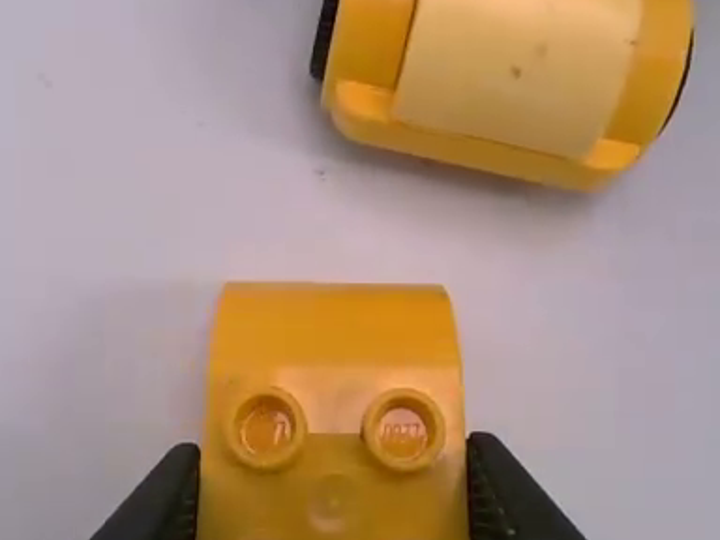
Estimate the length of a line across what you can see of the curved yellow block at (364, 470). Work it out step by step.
True span ≈ 3.1 cm
Edges: (199, 470), (465, 470)
Span in pixels = 465 − 199 = 266 px
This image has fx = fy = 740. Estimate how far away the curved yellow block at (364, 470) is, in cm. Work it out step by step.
Distance = focal length × true span / span in pixels = 740 × 3.1 / 266 = 8.6 cm
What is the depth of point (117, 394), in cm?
11.5
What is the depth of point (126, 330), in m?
0.119
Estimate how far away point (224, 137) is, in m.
0.134
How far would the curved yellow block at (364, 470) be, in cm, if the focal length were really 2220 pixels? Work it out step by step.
Distance = focal length × true span / span in pixels = 2220 × 3.1 / 266 = 25.9 cm
